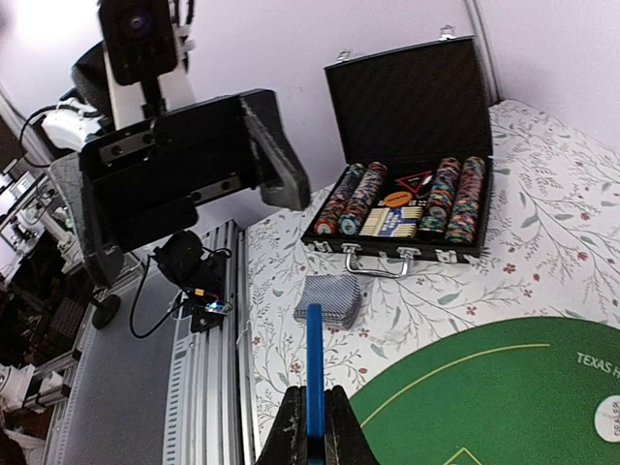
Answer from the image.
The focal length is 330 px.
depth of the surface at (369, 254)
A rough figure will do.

0.50 metres.

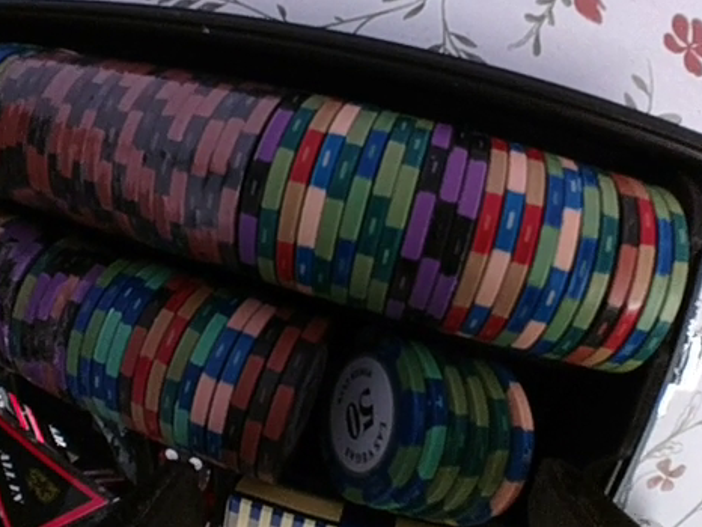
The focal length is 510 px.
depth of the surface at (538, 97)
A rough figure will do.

0.09 metres.

